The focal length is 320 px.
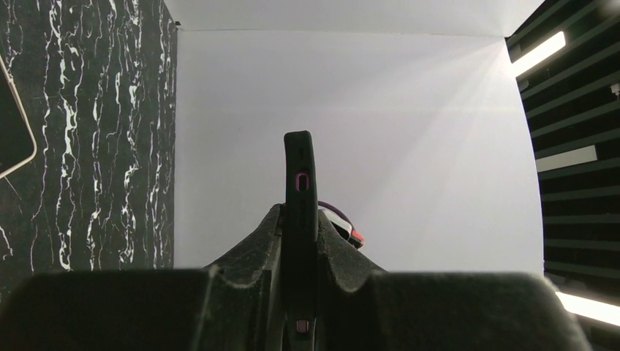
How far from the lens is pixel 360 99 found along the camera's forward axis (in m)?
0.858

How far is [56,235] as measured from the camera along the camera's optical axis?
1.110 feet

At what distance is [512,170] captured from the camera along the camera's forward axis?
32.96 inches

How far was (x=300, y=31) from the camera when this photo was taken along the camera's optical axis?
89.3 cm

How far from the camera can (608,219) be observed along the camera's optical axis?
5.817ft

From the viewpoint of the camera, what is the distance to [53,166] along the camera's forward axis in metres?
0.337

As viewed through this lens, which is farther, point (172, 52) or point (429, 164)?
point (429, 164)

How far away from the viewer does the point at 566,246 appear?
6.760ft

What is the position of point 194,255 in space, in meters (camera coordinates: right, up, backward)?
(-0.269, -0.188, -0.770)

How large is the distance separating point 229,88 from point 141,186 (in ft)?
1.286

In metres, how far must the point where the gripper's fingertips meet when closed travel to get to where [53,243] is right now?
0.327

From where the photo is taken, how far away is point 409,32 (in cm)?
89.6

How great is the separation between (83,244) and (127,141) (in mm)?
192

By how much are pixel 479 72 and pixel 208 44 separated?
76.3 cm

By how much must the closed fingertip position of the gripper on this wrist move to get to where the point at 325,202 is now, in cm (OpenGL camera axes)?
(5.5, -4.2, -62.6)

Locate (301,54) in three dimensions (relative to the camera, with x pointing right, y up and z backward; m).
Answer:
(-0.008, 0.346, -0.880)

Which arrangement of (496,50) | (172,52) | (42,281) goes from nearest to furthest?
(42,281), (172,52), (496,50)

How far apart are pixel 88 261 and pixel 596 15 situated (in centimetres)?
252.4

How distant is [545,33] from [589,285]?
1.659 metres

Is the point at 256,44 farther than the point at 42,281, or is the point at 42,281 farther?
the point at 256,44

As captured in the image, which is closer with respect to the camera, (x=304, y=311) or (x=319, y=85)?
(x=304, y=311)

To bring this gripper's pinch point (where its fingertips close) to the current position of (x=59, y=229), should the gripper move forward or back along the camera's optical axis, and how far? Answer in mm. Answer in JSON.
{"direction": "forward", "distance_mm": 195}

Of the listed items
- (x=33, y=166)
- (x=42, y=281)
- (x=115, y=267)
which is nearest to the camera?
(x=42, y=281)

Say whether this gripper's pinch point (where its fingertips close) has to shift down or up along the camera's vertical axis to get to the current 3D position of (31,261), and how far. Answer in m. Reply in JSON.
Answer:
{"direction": "down", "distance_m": 0.063}

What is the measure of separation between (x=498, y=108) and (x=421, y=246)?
44.3 cm

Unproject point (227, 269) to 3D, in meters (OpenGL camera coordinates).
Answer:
(-0.019, -0.022, -0.078)

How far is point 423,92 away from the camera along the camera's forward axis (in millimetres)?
865
